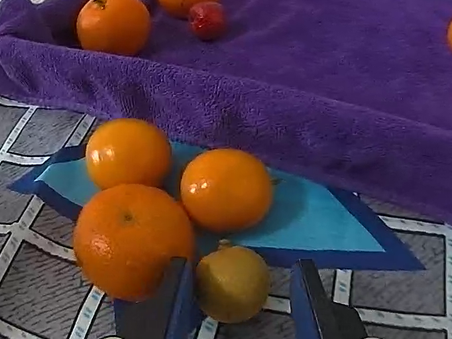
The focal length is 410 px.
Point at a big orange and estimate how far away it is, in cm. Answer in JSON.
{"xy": [131, 239], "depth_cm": 12.0}
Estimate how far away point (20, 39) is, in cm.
18.3
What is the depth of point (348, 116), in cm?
13.8
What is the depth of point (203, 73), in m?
0.154
